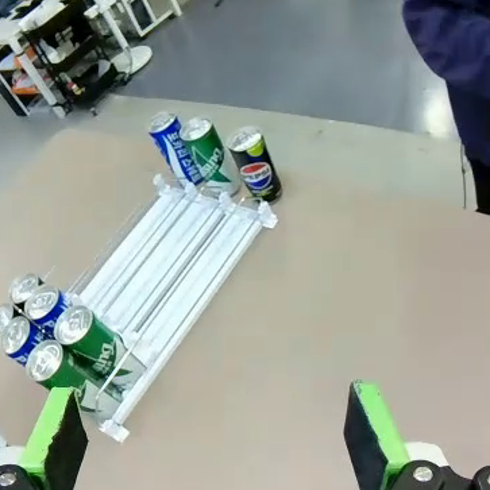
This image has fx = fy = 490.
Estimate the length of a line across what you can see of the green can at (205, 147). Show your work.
Physical size ≈ 13.8 cm
Endpoints: (190, 119), (232, 195)
Size in the image = √((232 - 190)² + (195 - 119)²) = 87 px
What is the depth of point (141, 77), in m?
3.134
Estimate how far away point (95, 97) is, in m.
3.061
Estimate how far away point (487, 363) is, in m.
0.473
